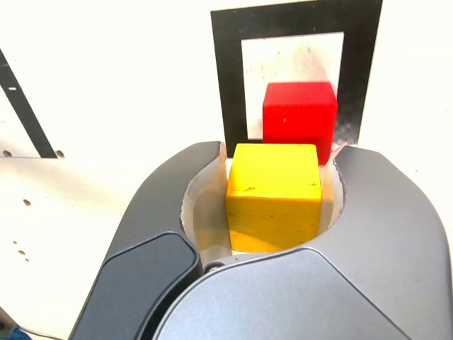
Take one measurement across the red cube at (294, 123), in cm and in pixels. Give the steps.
Actual size ≈ 4.0 cm
Endpoints: (262, 123), (335, 123)
Size in pixels = 335 − 262 = 73 px
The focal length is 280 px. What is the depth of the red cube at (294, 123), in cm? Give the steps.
Depth = focal length × actual size / size in pixels = 280 × 4.0 / 73 = 15.3 cm
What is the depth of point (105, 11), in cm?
18.3
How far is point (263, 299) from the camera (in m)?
0.05
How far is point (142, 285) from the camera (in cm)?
6.3
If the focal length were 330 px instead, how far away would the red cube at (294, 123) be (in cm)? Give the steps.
Depth = focal length × actual size / size in pixels = 330 × 4.0 / 73 = 18.1 cm
